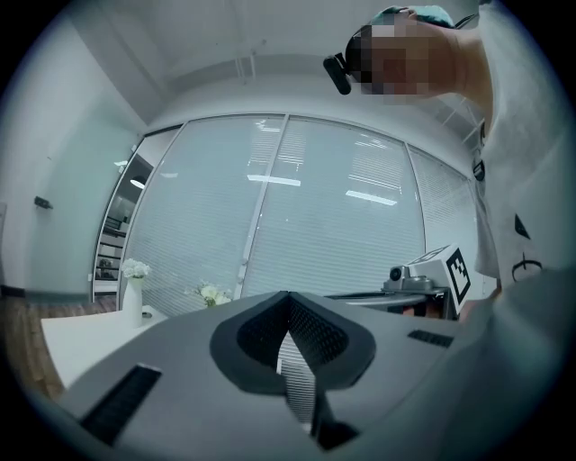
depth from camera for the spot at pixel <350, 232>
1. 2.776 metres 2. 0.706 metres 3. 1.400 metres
2.

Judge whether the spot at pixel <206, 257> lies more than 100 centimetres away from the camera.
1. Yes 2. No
2.

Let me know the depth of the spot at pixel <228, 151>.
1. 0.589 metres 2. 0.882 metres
2.

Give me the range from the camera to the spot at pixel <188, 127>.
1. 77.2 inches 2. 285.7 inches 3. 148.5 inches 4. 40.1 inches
4.

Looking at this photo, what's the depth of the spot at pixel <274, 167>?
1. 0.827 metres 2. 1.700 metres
1.

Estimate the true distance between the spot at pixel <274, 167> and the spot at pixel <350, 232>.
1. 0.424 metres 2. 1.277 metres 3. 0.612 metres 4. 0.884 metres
3.

